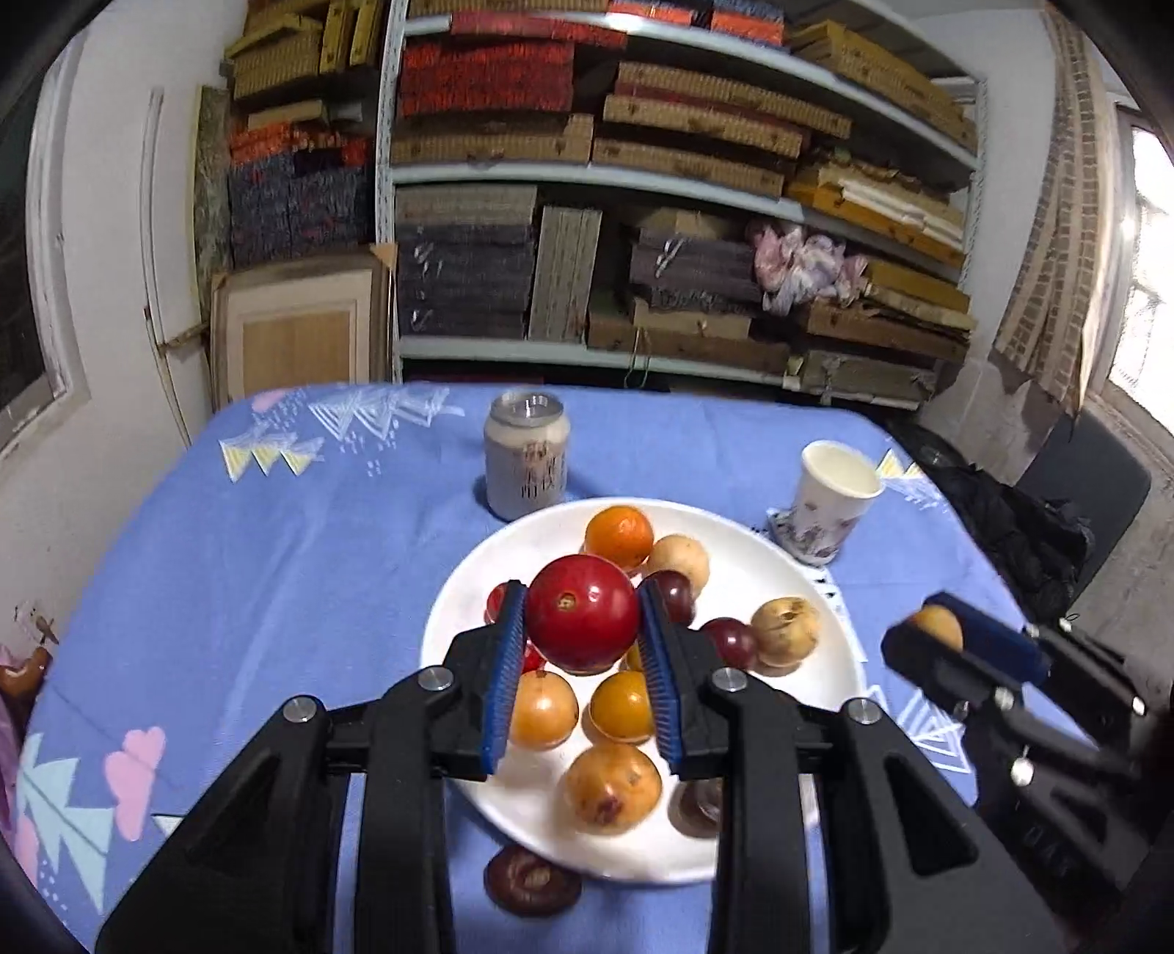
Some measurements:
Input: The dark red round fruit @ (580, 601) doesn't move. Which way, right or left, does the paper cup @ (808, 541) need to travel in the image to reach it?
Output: Left
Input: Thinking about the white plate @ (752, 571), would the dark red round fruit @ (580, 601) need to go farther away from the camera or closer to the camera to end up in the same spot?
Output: Farther
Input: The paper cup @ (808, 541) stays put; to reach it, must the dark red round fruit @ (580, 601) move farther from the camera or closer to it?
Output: Farther
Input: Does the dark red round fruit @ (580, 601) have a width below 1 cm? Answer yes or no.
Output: No
